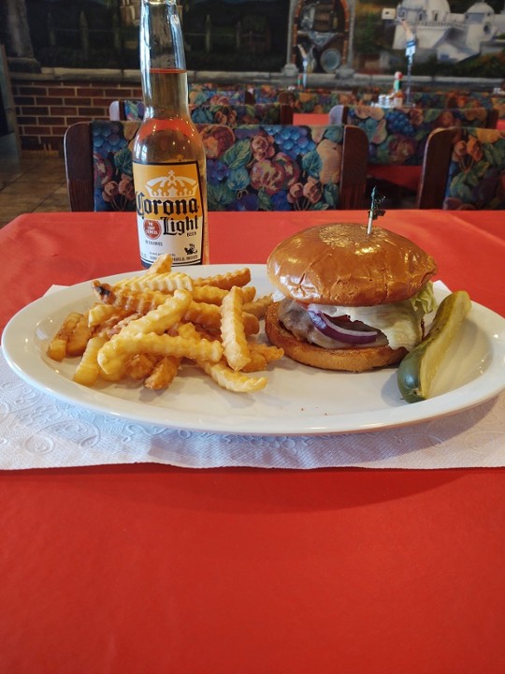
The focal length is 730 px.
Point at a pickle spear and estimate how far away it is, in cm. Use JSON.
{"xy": [432, 347], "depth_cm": 47.9}
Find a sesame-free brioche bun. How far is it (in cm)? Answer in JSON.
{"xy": [349, 266], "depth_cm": 50.0}
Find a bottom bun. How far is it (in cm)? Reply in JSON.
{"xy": [326, 355], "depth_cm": 50.8}
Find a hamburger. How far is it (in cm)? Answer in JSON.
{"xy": [349, 296], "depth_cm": 49.5}
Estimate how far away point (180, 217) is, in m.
0.584
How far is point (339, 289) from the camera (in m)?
0.496
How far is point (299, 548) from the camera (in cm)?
36.1
